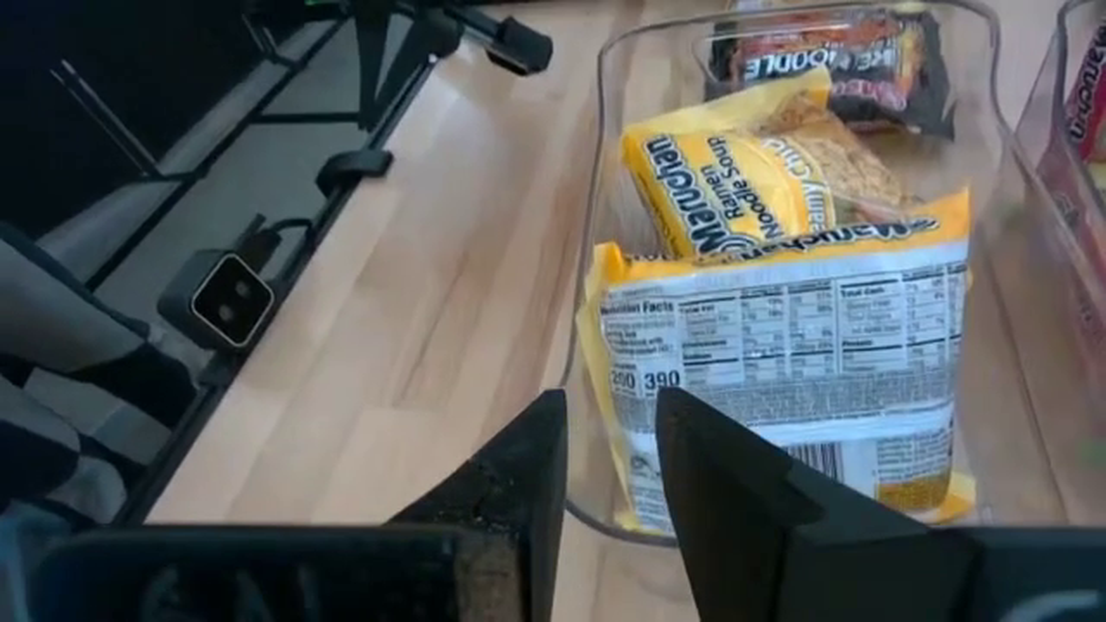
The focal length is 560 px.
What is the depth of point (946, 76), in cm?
35.5
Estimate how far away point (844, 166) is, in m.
0.244
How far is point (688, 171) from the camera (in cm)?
25.8
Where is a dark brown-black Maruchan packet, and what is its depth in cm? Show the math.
Position in the image: (877, 44)
Edges: (711, 56), (947, 75)
Size in the image = sqrt((947 - 711)^2 + (75 - 56)^2) = 237 px
Actual size: about 15.2 cm
Distance = focal length * actual size / size in the image = 560 * 15.2 / 237 = 35.9 cm
